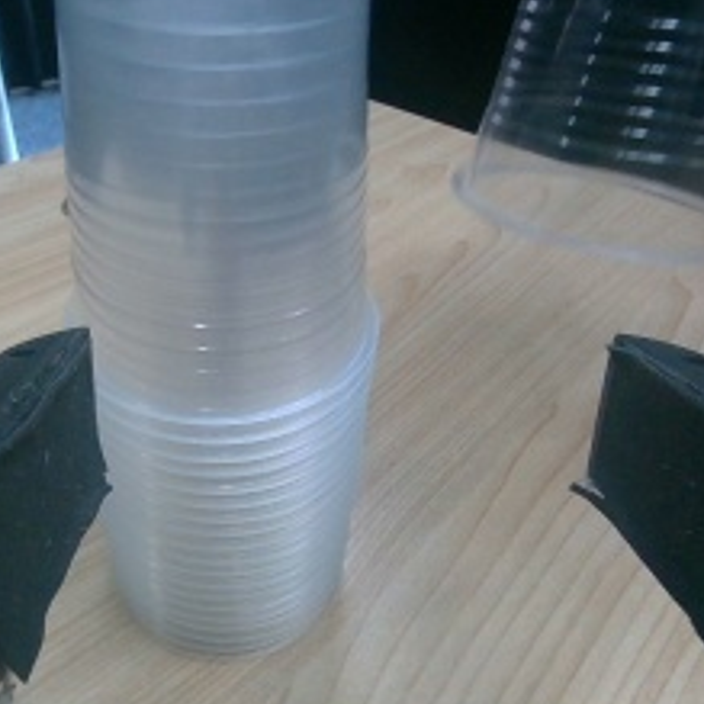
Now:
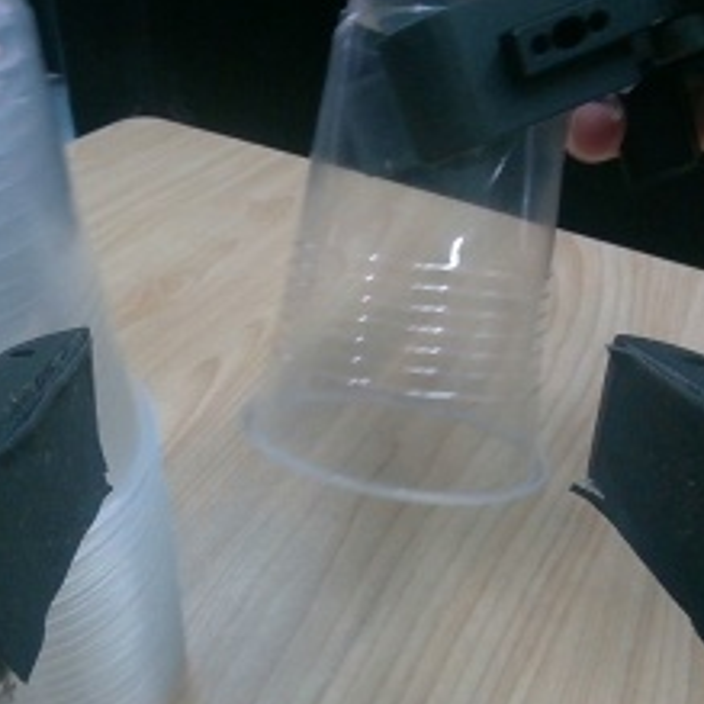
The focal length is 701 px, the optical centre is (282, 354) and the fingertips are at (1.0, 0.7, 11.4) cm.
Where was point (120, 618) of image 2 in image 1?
[288, 533]
